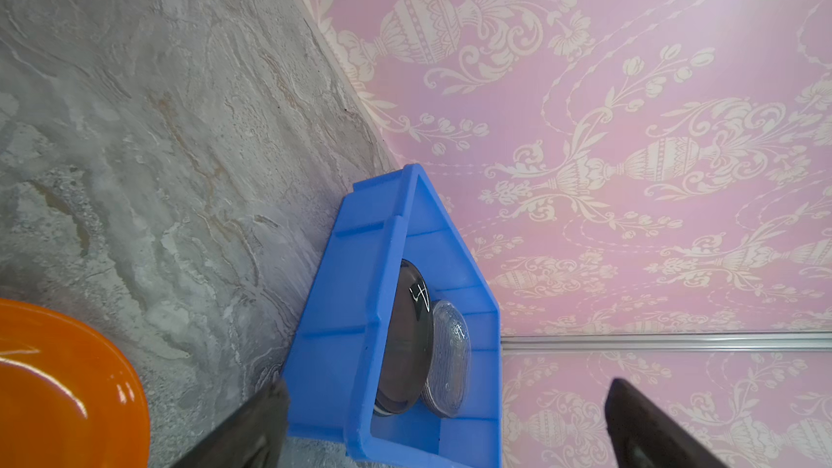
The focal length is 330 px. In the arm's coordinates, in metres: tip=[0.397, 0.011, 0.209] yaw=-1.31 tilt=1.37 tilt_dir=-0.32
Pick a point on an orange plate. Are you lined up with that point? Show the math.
Orange plate: pixel (65, 405)
Where the gripper would land, going straight down: (78, 397)
Error right in the image ≈ -0.002 m
Error up in the image ≈ -0.003 m
Image right, in the arm's axes = (cos(yaw), sin(yaw)) = (cos(-1.31), sin(-1.31)) = (0.258, -0.966)
Image up, in the arm's axes = (-sin(yaw), cos(yaw)) = (0.966, 0.258)
Move = error right · image right + error up · image up = -0.002 · (0.258, -0.966) + (-0.003) · (0.966, 0.258) = (-0.003, 0.001) m
New position = tip + move = (0.397, 0.011) + (-0.003, 0.001) = (0.394, 0.012) m
Distance to move = √((-0.003)² + 0.001²) = 0.003 m
Lined up (within 0.02 m)? 0.003 < 0.02, so yes
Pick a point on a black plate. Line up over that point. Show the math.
Black plate: pixel (409, 344)
Where the gripper would land, going straight down: (78, 397)
Error right in the image ≈ 0.270 m
Error up in the image ≈ 0.052 m
Image right, in the arm's axes = (cos(yaw), sin(yaw)) = (cos(-1.31), sin(-1.31)) = (0.258, -0.966)
Image up, in the arm's axes = (-sin(yaw), cos(yaw)) = (0.966, 0.258)
Move = error right · image right + error up · image up = 0.270 · (0.258, -0.966) + 0.052 · (0.966, 0.258) = (0.120, -0.247) m
New position = tip + move = (0.397, 0.011) + (0.120, -0.247) = (0.517, -0.236) m
Distance to move = √(0.120² + (-0.247)²) = 0.275 m
Lined up to begin with (within 0.02 m)? 0.275 ≥ 0.02, so no
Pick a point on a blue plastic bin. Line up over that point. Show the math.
Blue plastic bin: pixel (393, 224)
Where the gripper would land, going straight down: (78, 397)
Error right in the image ≈ 0.124 m
Error up in the image ≈ 0.125 m
Image right, in the arm's axes = (cos(yaw), sin(yaw)) = (cos(-1.31), sin(-1.31)) = (0.258, -0.966)
Image up, in the arm's axes = (-sin(yaw), cos(yaw)) = (0.966, 0.258)
Move = error right · image right + error up · image up = 0.124 · (0.258, -0.966) + 0.125 · (0.966, 0.258) = (0.153, -0.088) m
New position = tip + move = (0.397, 0.011) + (0.153, -0.088) = (0.550, -0.077) m
Distance to move = √(0.153² + (-0.088)²) = 0.177 m
Lined up to begin with (within 0.02 m)? 0.177 ≥ 0.02, so no
